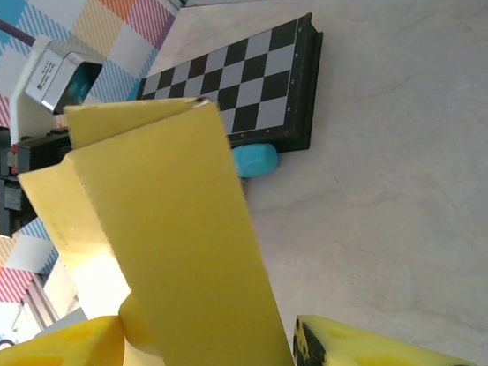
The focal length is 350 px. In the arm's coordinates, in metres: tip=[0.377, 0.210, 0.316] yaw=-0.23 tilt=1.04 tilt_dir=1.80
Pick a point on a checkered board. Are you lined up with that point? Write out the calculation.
Checkered board: at (261, 78)
Spot straight below the gripper: (207, 333)
Gap right in the picture ~ -0.095 m, after correcting for the viewing angle (in raw pixels, the point is right of the landing spot)
Gap up in the picture ~ 0.350 m
Picture right, in the arm's axes = (cos(yaw), sin(yaw)) = (cos(-0.23), sin(-0.23)) = (0.974, -0.228)
Picture up, in the arm's axes = (-sin(yaw), cos(yaw)) = (0.228, 0.974)
Move = gap right * picture right + gap up * picture up = -0.095 * (0.974, -0.228) + 0.350 * (0.228, 0.974) = (-0.013, 0.363) m
New position = tip + move = (0.377, 0.210) + (-0.013, 0.363) = (0.364, 0.573) m
Distance to move = sqrt((-0.013)**2 + 0.363**2) = 0.363 m
Lined up (within 0.02 m)? 0.363 >= 0.02, so no
